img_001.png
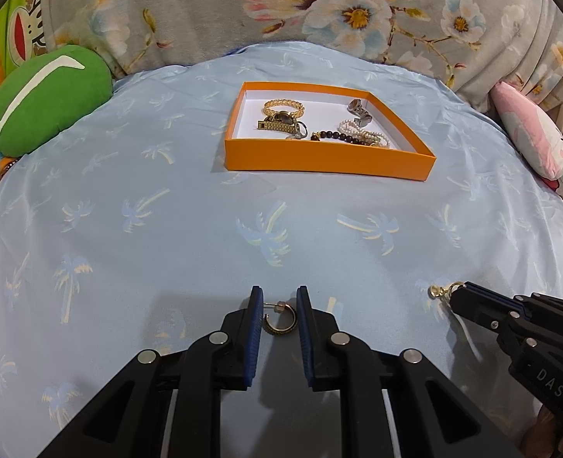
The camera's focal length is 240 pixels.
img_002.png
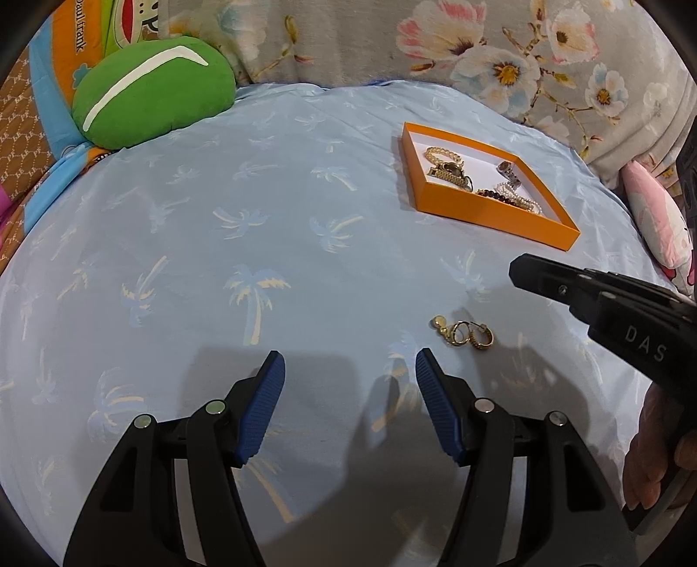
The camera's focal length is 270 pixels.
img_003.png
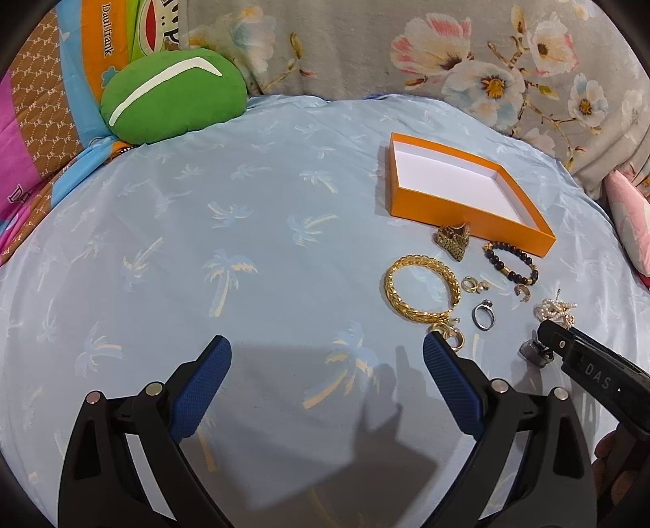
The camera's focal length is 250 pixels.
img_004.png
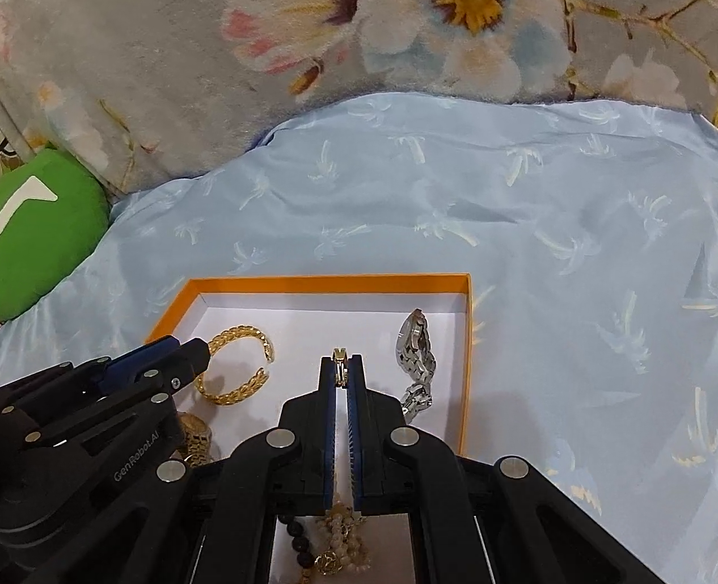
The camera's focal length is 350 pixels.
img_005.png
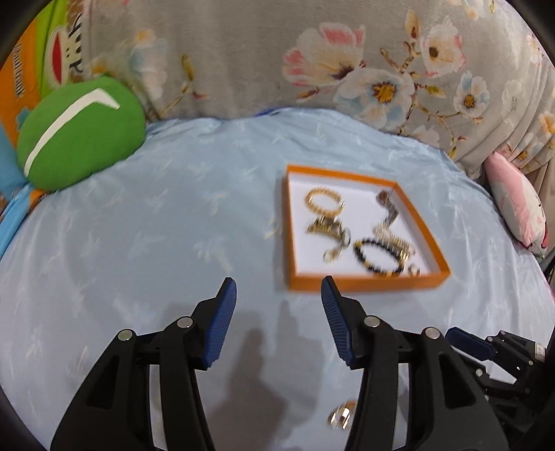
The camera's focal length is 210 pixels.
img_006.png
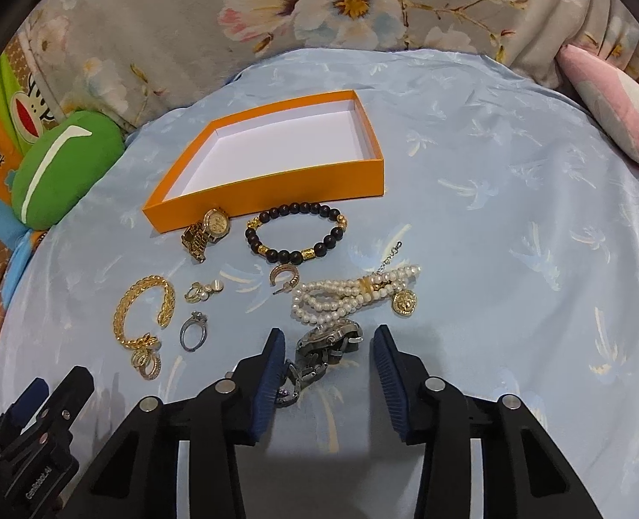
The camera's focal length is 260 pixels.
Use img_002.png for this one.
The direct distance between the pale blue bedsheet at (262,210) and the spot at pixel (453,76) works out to 550 millimetres.
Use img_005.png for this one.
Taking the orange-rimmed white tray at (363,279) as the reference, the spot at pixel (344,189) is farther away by 163 millimetres.
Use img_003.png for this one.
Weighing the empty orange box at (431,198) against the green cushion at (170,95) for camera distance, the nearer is the empty orange box.
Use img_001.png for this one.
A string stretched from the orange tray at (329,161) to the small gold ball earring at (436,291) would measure 138 millimetres.
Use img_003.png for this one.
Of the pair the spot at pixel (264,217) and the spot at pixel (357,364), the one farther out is the spot at pixel (264,217).
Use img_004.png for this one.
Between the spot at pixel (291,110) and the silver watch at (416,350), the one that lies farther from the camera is the spot at pixel (291,110).
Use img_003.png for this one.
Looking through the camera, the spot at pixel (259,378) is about 121 millimetres away.
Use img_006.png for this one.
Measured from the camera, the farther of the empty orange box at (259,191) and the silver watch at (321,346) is the empty orange box.
